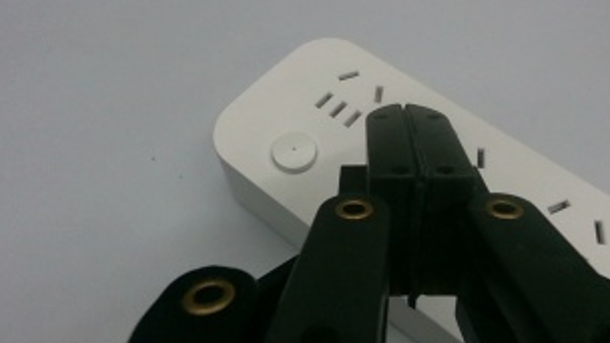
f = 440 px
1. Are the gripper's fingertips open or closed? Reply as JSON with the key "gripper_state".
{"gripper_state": "closed"}
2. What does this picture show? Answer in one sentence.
A black robotic gripper is positioned over a white power strip lying on a pale, plain surface.
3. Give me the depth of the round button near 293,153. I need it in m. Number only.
0.138
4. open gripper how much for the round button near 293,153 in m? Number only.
0.014
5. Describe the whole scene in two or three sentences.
A white power strip with rounded corners, slots and a round button lies diagonally on a plain pale grey surface. A black gripper with brass-coloured rings at its joints reaches in from the bottom of the view, covering part of the strip.
